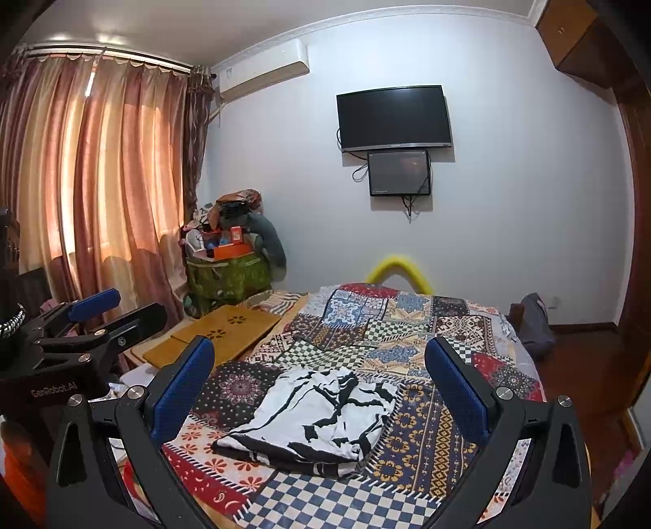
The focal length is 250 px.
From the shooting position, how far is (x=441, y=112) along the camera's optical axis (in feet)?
4.018

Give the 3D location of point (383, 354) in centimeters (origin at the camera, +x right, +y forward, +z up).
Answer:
(16.3, 58.8, -21.1)

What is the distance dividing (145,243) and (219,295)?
70.5 centimetres

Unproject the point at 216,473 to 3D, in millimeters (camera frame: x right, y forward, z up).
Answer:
(-141, 239, -281)

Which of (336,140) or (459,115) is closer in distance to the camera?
(459,115)

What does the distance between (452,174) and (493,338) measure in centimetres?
115.0

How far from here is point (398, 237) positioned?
1.632 metres

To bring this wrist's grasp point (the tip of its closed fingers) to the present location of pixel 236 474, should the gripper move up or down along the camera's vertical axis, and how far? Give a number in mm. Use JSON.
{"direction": "down", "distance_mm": 240}

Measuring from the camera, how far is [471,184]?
1336 mm

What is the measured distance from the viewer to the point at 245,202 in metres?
1.812

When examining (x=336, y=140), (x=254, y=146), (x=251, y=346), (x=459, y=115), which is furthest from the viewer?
(x=254, y=146)

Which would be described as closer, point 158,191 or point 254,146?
point 158,191

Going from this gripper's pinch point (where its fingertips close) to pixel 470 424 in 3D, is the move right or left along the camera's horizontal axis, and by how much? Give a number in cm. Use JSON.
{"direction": "right", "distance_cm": 5.3}

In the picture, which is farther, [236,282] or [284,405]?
[236,282]

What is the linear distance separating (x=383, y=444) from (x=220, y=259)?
5.375 feet

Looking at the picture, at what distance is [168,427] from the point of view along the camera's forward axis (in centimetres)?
6.7

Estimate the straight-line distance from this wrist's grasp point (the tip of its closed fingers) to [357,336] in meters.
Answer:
0.690

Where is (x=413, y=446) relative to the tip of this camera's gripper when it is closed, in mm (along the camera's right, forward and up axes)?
(144, 167, -235)

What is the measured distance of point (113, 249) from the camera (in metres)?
1.292

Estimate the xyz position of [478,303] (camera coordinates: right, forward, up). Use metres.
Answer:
(1.123, 1.498, -0.234)

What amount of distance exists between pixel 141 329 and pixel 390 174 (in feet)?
5.244

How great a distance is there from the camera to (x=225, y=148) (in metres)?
2.015

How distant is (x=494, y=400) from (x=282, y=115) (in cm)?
212.2

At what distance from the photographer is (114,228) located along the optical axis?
1.300m

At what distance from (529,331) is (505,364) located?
1.112 m

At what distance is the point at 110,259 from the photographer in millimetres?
1269

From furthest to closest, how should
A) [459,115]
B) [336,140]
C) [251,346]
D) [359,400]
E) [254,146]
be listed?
[254,146] → [336,140] → [459,115] → [251,346] → [359,400]
